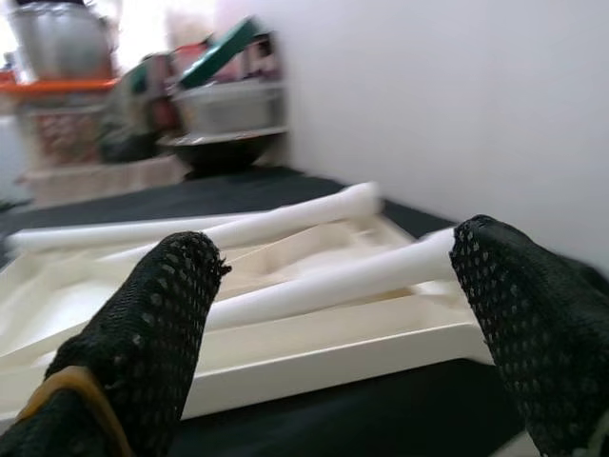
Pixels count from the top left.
Input: which one is more distant the spot at (350, 240) or the spot at (273, 54)
Answer in a sentence.
Output: Of the spot at (350, 240) and the spot at (273, 54), the one with the larger depth is the spot at (273, 54).
Input: I'd like to know which is nearer the camera: the spot at (495, 255) or the spot at (22, 326). Answer in a sentence.
Output: Weighing the spot at (495, 255) against the spot at (22, 326) for camera distance, the nearer is the spot at (495, 255).
Input: Do you think the spot at (284, 331) or the spot at (50, 288) is closer to the camera? Answer in a sentence.
Output: In the comparison between the spot at (284, 331) and the spot at (50, 288), the closer to the camera is the spot at (284, 331).
Input: Say the depth of the spot at (595, 305). Report lengths in cm. A rough figure will do. Answer in a sentence.
Output: In this image, the depth of the spot at (595, 305) is roughly 6 cm.
Input: Find the real distance, not the image one, between the spot at (595, 305) and the spot at (273, 54). Report lengths in cm. A rough figure will do. Answer in a sentence.
Output: The vector from the spot at (595, 305) to the spot at (273, 54) has a length of 122 cm.
